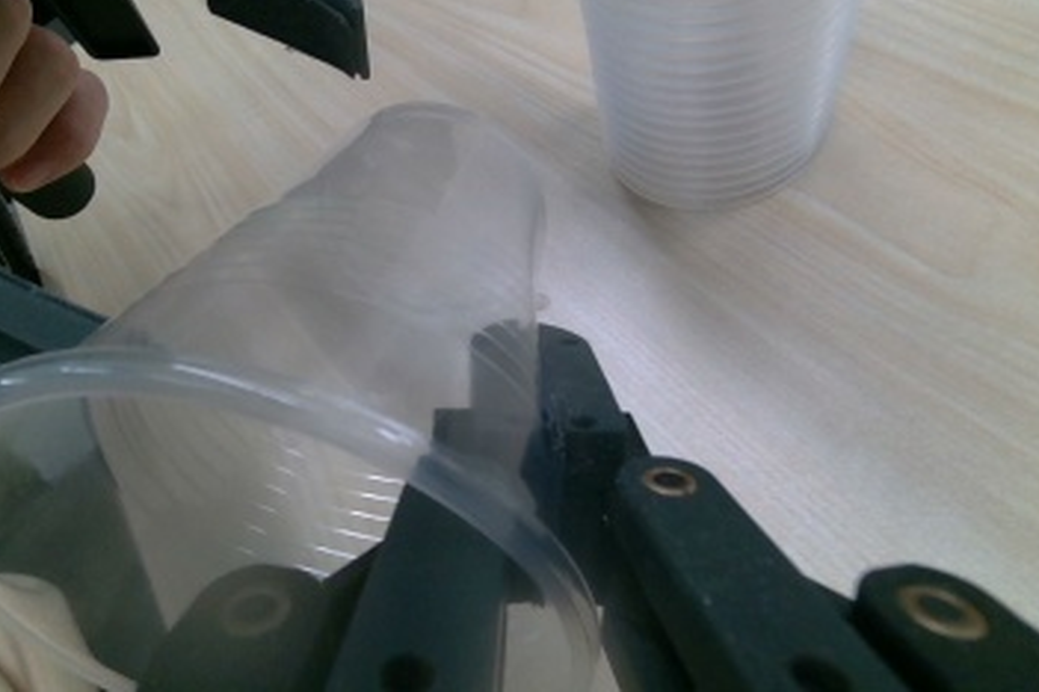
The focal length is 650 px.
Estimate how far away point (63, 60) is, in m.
0.16
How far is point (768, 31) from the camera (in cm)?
15.1
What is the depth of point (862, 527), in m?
0.15
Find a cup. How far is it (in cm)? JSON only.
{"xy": [717, 54], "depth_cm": 15.7}
